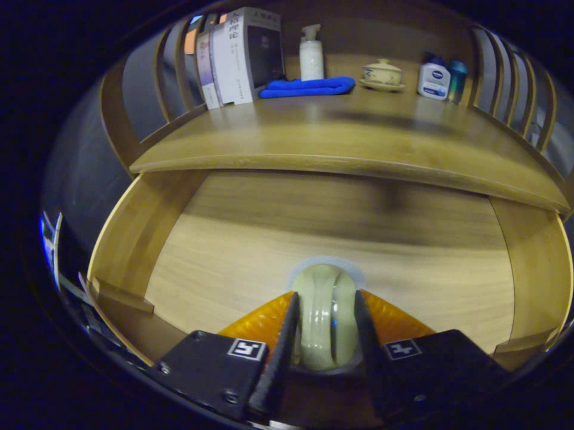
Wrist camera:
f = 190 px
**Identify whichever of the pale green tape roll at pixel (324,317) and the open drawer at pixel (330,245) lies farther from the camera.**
The open drawer is further.

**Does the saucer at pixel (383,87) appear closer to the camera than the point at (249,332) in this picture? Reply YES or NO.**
NO

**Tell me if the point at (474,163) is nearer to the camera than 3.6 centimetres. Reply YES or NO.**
NO

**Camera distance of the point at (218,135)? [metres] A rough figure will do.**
Maybe 0.16 metres.

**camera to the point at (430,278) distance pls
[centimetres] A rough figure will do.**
Roughly 14 centimetres from the viewpoint.

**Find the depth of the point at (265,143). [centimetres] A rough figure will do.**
13 centimetres from the camera.

